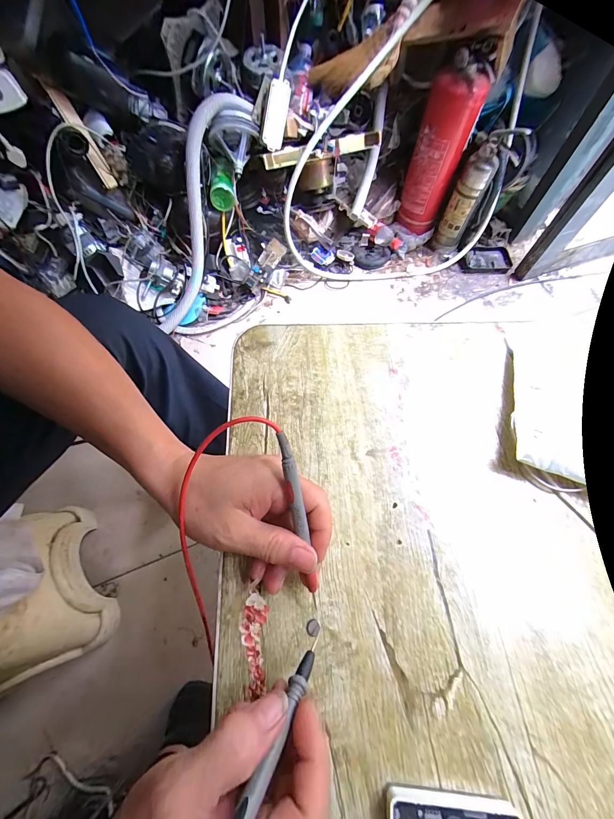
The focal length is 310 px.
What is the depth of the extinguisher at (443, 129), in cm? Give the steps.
Opposite edges: (474, 52), (403, 227)
Physical size ≈ 57.1 cm
Size in the image = sqrt((474 - 403)^2 + (227 - 52)^2) = 189 px
Distance from the camera = focal length * physical size / size in the image = 310 * 57.1 / 189 = 93.7 cm
